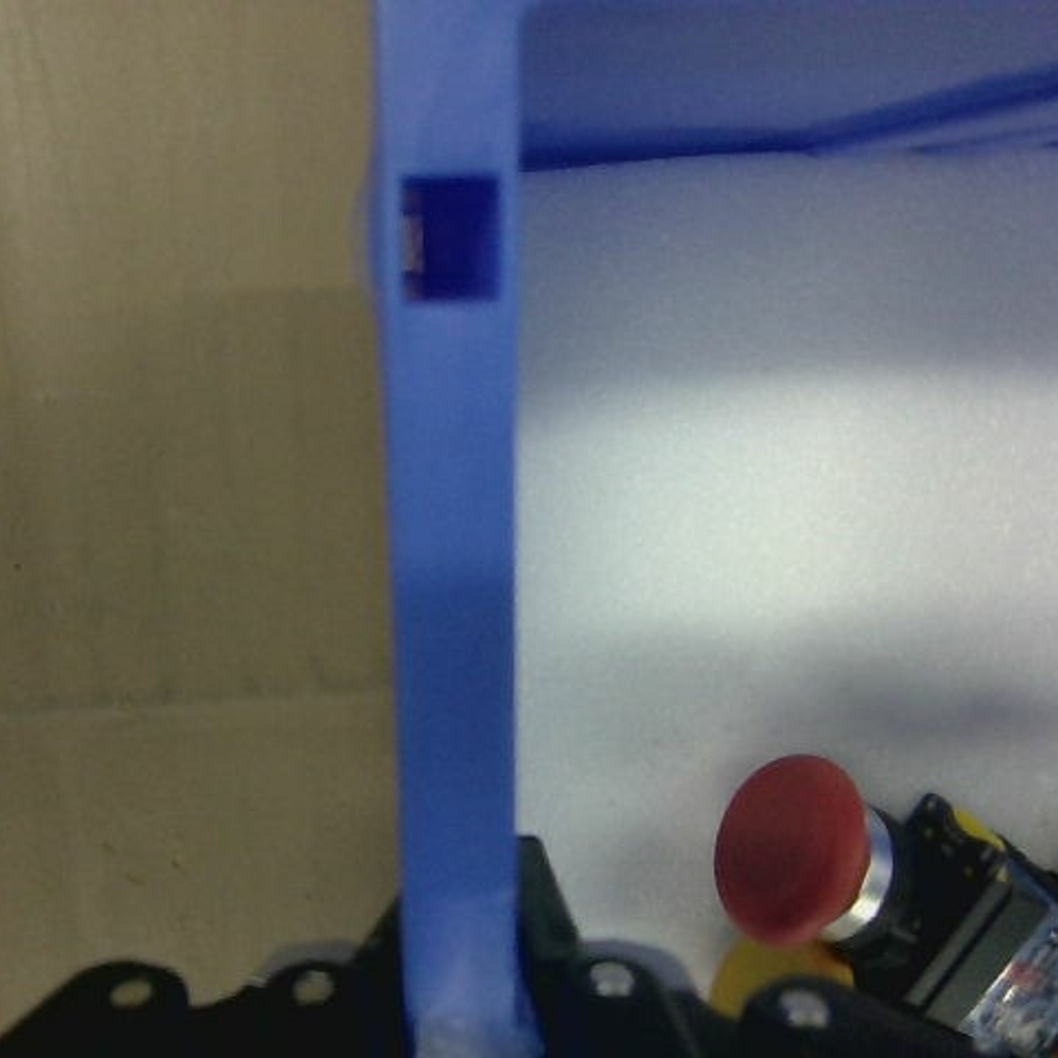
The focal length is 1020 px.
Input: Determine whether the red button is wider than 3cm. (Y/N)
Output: Y
